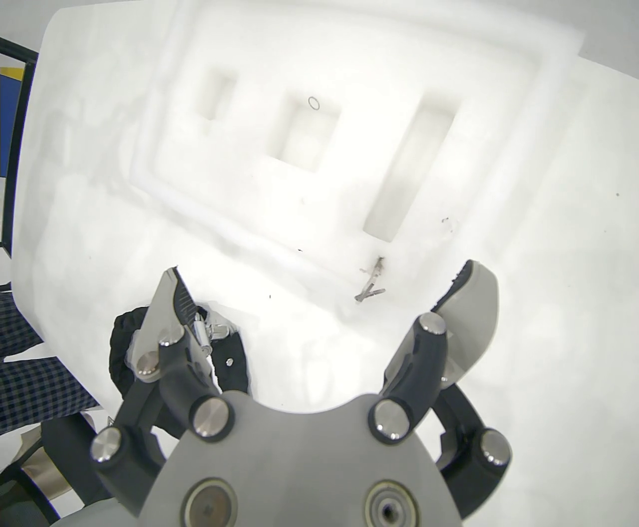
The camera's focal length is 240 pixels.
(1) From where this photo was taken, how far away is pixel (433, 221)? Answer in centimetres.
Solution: About 15.5 centimetres.
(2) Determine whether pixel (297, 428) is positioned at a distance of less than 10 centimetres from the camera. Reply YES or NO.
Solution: YES
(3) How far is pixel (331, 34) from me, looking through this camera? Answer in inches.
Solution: About 6.5 inches.
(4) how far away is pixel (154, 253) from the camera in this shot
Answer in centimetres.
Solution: About 29.4 centimetres from the camera.
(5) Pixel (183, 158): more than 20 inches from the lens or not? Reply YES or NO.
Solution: NO
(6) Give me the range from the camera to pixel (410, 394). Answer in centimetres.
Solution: About 6.5 centimetres.
